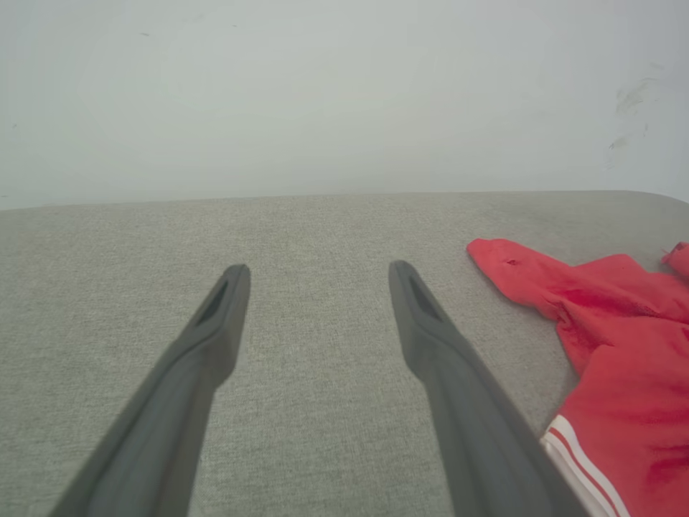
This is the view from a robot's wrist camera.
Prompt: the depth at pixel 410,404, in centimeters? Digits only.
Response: 21.5

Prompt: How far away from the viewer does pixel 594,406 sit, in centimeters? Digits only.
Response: 20.5

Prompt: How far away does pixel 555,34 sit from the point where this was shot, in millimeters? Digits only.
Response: 554

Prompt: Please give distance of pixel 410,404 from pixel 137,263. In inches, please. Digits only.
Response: 9.9

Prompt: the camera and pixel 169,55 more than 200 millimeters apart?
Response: yep

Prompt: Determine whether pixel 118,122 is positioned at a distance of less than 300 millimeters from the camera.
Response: nope

